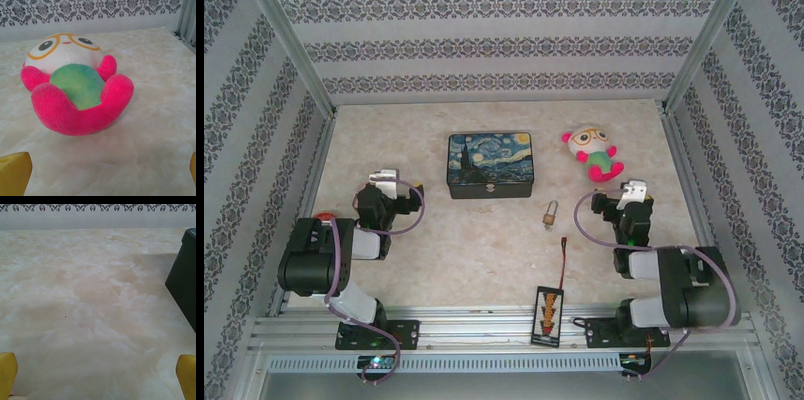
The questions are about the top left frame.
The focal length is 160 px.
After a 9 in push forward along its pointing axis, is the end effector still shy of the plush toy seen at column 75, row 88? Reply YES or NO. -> NO
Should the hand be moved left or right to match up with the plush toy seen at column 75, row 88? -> Left.
